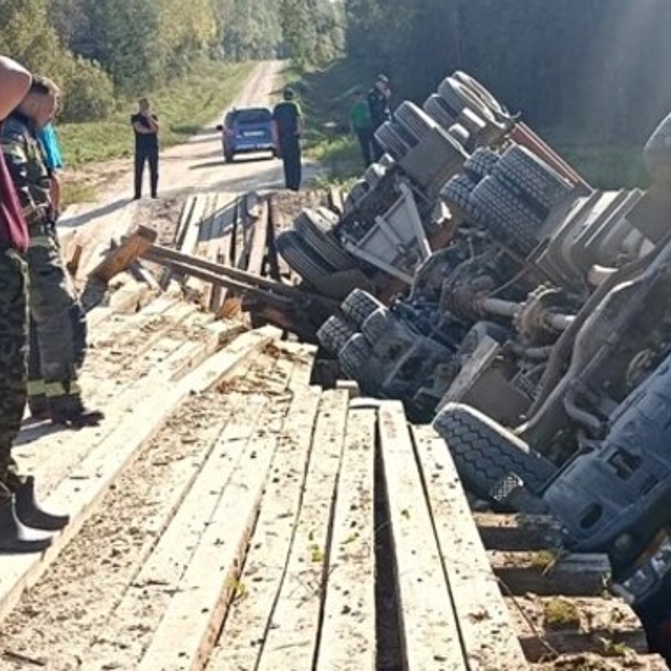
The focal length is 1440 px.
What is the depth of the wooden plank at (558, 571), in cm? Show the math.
Edge pixels: (493, 572), (610, 576)
True size ≈ 36.3 cm
Apparent size = √((610 - 493)² + (576 - 572)²) = 117 px
Depth = focal length · true size / apparent size = 1440 · 36.3 / 117 = 446.8 cm
